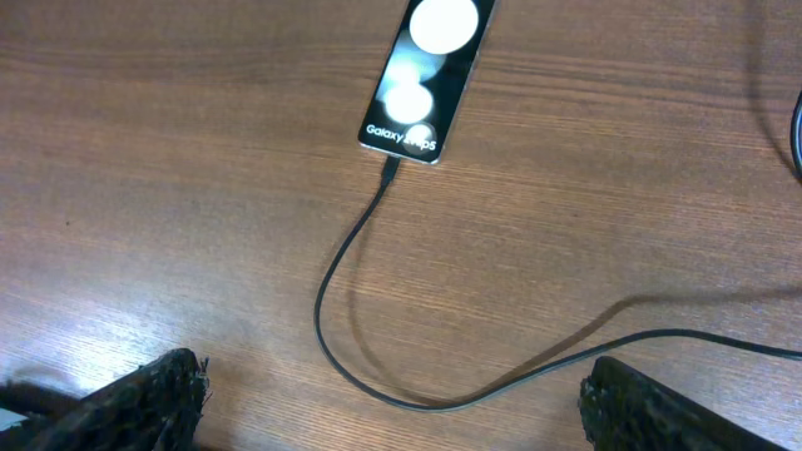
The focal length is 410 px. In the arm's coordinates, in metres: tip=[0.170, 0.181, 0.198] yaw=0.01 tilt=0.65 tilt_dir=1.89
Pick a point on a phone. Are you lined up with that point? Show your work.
Phone: at (421, 87)
Where the gripper would land if lowered vertically: (462, 326)
Error right in the picture ~ -0.028 m
Error up in the picture ~ 0.188 m
Picture right, in the arm's axes = (cos(yaw), sin(yaw)) = (cos(0.01), sin(0.01)) = (1.000, 0.010)
Picture up, in the arm's axes = (-sin(yaw), cos(yaw)) = (-0.010, 1.000)
Move = error right * picture right + error up * picture up = -0.028 * (1.000, 0.010) + 0.188 * (-0.010, 1.000) = (-0.030, 0.188) m
Target = tip + move = (0.170, 0.181) + (-0.030, 0.188) = (0.140, 0.369) m
Length of the move = sqrt((-0.030)**2 + 0.188**2) = 0.190 m
Lined up (within 0.02 m)? 0.190 >= 0.02, so no
